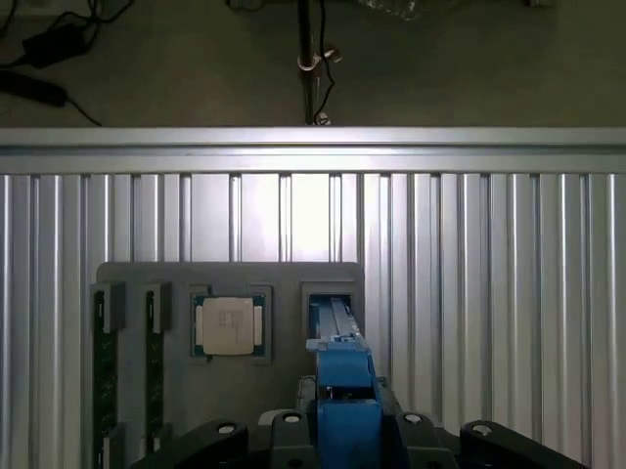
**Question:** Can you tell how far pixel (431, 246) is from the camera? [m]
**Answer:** Close to 0.304 m.

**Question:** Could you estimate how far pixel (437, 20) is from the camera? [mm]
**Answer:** Somewhere near 1132 mm.

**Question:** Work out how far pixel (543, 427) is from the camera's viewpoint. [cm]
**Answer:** Depth: 30.0 cm.

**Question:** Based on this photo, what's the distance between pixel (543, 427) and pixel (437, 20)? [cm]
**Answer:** That's roughly 117.0 cm.

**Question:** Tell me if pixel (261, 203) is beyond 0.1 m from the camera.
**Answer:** yep

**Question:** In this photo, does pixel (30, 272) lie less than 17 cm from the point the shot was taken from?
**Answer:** nope

